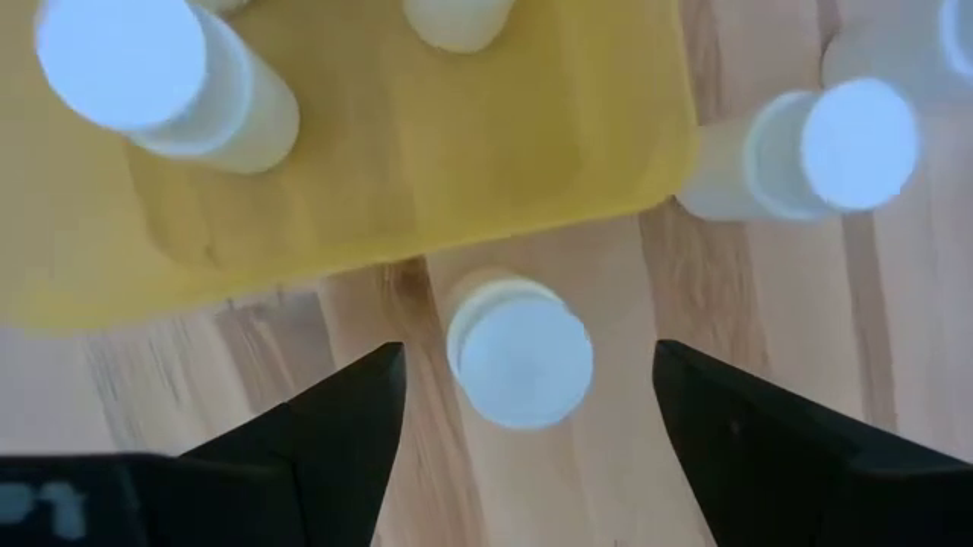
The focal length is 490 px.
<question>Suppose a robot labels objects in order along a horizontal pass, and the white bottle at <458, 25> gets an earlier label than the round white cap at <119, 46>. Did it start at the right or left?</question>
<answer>Right</answer>
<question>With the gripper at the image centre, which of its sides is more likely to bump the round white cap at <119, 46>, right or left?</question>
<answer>Left</answer>
